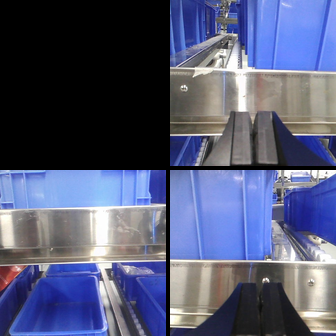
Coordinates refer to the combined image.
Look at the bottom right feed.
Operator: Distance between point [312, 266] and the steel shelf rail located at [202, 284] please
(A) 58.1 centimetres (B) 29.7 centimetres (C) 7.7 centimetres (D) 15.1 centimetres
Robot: D
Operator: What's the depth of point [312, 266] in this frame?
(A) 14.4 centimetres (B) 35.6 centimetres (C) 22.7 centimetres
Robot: C
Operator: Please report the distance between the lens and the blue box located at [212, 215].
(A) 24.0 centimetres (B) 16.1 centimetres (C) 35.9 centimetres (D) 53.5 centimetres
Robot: A
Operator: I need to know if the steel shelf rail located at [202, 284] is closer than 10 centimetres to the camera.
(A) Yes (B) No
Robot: B
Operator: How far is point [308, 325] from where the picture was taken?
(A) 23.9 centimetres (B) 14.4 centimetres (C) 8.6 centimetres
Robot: A
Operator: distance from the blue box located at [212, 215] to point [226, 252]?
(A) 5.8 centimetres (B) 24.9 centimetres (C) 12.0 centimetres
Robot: A
